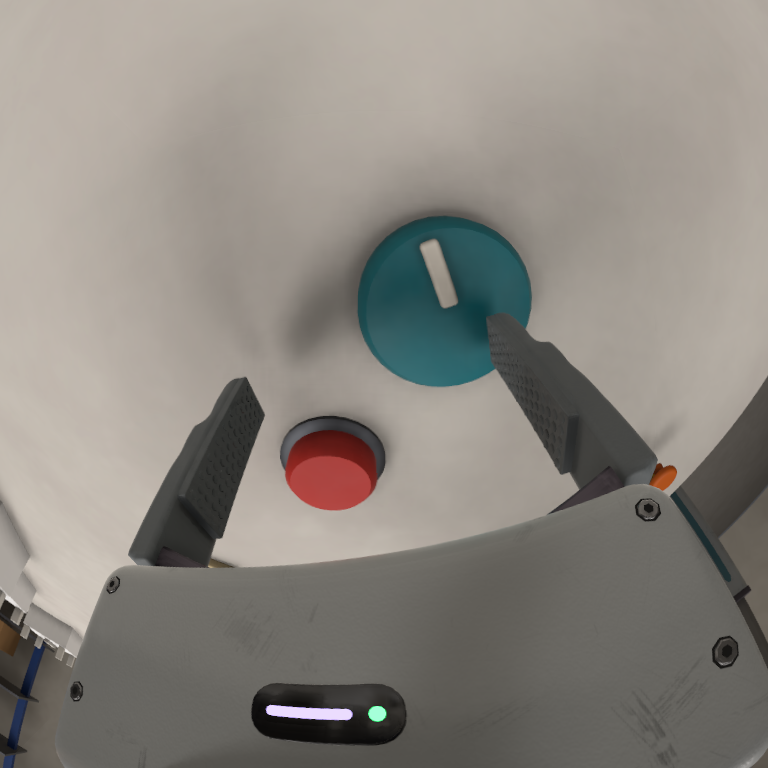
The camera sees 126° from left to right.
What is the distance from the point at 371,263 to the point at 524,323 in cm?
7.6

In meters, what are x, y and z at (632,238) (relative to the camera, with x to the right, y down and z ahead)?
(0.142, -0.083, 0.151)

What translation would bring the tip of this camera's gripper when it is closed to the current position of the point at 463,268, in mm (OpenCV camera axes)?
(40, -42, -8)

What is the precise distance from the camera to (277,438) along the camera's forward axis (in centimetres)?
20.8

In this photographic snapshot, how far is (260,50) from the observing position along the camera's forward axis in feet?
0.32

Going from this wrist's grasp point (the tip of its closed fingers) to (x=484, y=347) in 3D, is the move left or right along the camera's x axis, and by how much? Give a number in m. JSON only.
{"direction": "right", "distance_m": 0.054}

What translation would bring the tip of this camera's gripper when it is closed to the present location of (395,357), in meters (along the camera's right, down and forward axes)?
(0.012, -0.006, 0.013)

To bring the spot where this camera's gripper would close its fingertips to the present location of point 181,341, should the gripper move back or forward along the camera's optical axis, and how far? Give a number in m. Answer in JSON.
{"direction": "forward", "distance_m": 0.025}

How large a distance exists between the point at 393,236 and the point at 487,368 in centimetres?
7.7

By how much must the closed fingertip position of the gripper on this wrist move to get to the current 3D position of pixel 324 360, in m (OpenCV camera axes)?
(-0.025, -0.006, 0.037)

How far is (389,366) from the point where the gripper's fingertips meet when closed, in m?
0.02

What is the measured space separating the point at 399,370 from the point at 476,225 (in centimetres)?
7.5

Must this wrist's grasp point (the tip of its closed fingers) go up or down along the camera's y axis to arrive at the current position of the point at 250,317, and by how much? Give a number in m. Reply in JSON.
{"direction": "up", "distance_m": 0.028}

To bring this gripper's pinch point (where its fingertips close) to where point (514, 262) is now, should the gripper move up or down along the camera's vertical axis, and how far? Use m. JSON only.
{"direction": "up", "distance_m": 0.047}

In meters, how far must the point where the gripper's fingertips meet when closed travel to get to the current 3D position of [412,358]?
0.02

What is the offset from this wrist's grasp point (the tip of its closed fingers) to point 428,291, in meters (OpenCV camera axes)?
(0.026, -0.033, -0.003)

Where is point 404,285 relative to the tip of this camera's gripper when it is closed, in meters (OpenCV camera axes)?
(0.015, -0.035, -0.005)

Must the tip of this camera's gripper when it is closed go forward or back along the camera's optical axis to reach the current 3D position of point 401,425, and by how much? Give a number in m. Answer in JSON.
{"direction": "forward", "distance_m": 0.061}

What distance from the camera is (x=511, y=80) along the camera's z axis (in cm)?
11.1

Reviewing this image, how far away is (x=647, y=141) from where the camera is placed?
120mm
